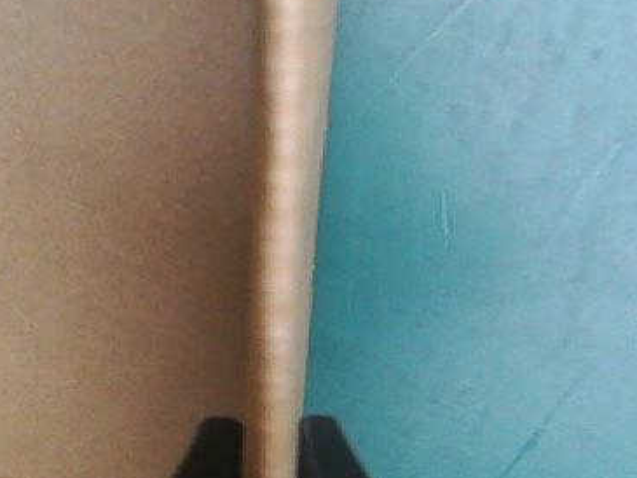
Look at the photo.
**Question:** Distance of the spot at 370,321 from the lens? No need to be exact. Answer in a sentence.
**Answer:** The camera's distance to the spot at 370,321 comes out to 0.19 m.

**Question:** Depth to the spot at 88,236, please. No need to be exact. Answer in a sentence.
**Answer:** The image puts the spot at 88,236 at a depth of 0.18 m.

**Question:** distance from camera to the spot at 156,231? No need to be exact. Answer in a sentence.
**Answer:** The spot at 156,231 has a depth from the camera of 0.18 m.

